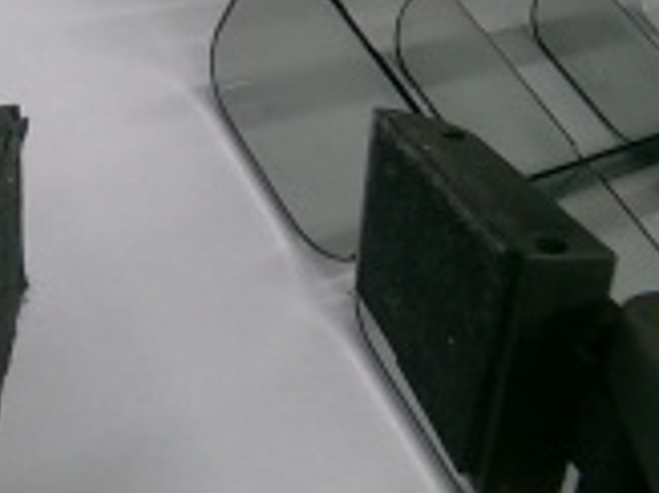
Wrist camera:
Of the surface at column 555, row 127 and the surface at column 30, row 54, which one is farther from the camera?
The surface at column 555, row 127 lies farther out.
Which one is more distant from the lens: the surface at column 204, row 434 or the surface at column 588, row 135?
The surface at column 588, row 135 is deeper.
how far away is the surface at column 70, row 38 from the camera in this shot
It's 0.188 m away.
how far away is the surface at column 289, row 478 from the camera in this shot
The surface at column 289, row 478 sits about 0.160 m away.
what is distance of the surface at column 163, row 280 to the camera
Maybe 0.168 m.
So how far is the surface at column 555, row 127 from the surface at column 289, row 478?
Straight line: 0.102 m.
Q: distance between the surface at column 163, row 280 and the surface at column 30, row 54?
It comes to 0.059 m.
